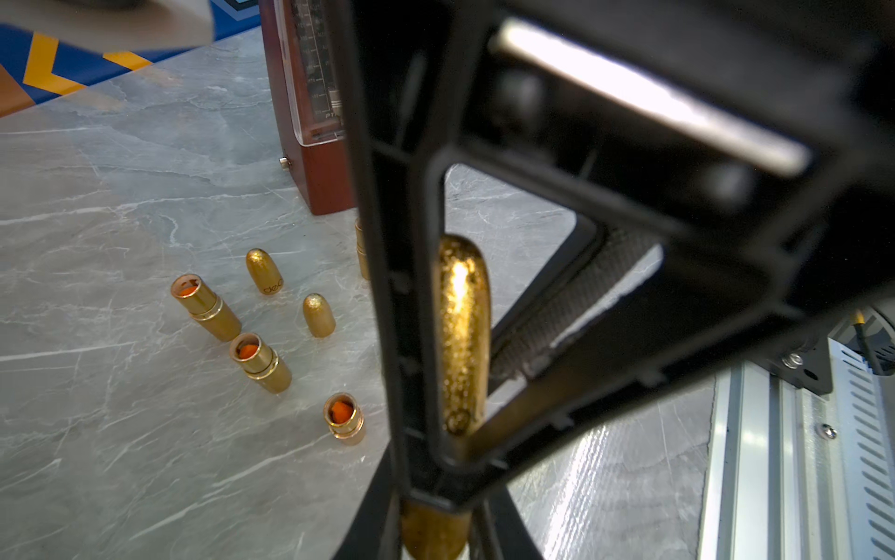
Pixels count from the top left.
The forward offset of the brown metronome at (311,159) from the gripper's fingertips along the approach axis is 213 mm.
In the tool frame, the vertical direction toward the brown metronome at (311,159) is up.
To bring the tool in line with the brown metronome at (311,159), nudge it left.
